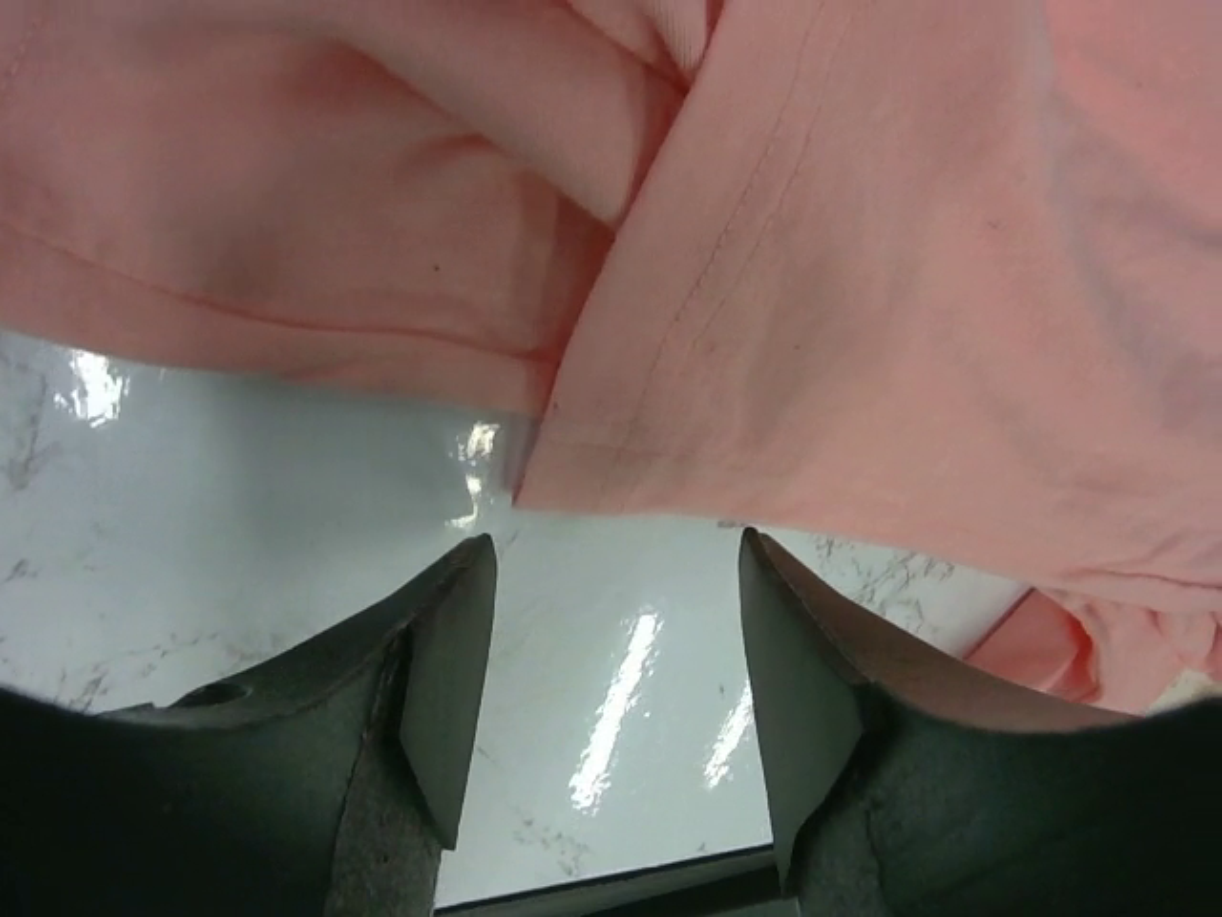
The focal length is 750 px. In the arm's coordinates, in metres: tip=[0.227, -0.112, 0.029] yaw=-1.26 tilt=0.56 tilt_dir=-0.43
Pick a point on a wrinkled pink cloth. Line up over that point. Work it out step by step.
Wrinkled pink cloth: at (860, 268)
Where the gripper would land: (576, 503)
Offset right in the image ≈ 0.066 m
Offset up in the image ≈ 0.047 m
Image right, in the arm's axes = (cos(yaw), sin(yaw)) = (cos(-1.26), sin(-1.26)) = (0.306, -0.952)
Image up, in the arm's axes = (-sin(yaw), cos(yaw)) = (0.952, 0.306)
Move = offset right × image right + offset up × image up = 0.066 × (0.306, -0.952) + 0.047 × (0.952, 0.306) = (0.065, -0.048) m
New position = tip + move = (0.227, -0.112) + (0.065, -0.048) = (0.292, -0.160) m
Length of the move = √(0.065² + (-0.048)²) = 0.081 m
Already lined up (within 0.02 m)? 0.081 ≥ 0.02, so no
